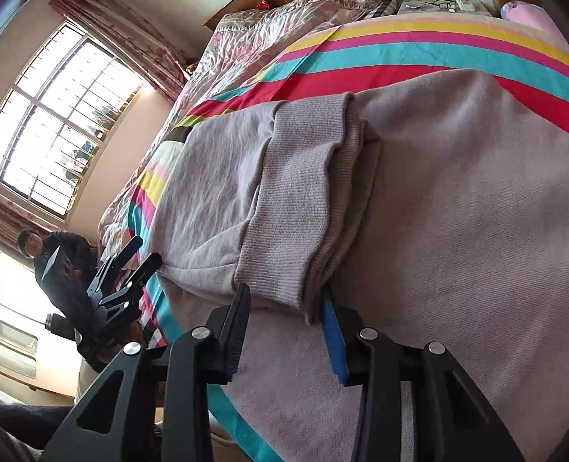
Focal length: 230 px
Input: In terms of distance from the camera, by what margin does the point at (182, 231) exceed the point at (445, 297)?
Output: Something like 130 millimetres.
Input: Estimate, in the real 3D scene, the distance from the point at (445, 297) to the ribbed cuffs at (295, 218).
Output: 99 millimetres or so.
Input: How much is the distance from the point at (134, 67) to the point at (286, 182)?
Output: They're about 2382 millimetres apart.
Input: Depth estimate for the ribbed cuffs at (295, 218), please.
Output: It's 138 millimetres away.
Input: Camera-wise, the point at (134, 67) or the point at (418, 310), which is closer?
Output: The point at (418, 310) is nearer the lens.
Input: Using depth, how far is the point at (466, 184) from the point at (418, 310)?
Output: ~82 millimetres
